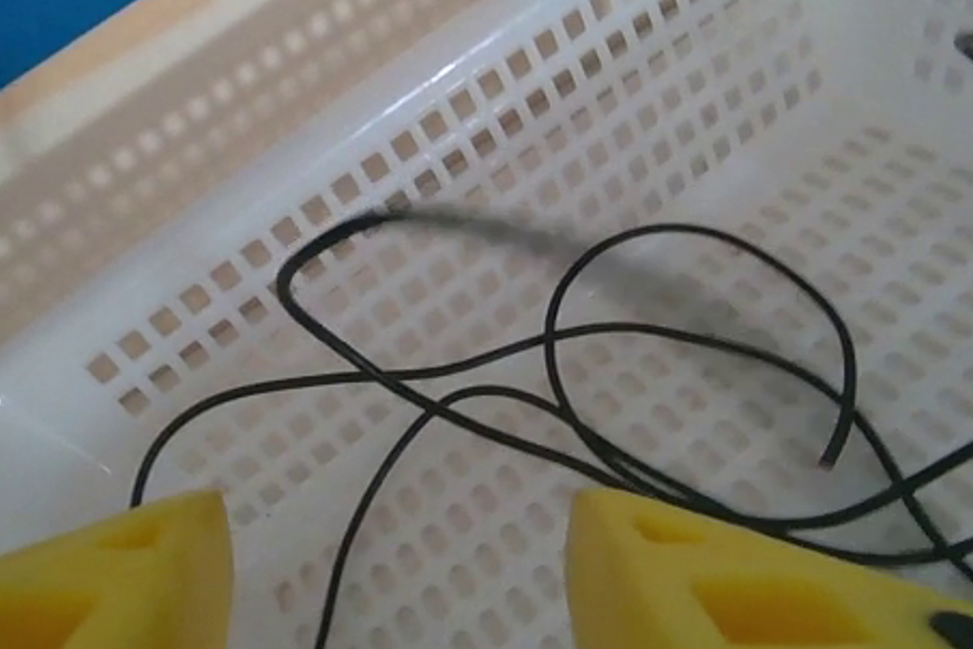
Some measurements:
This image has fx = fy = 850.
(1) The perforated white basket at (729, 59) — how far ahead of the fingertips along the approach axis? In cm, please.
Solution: approximately 20.6 cm
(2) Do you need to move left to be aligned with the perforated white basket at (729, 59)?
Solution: no
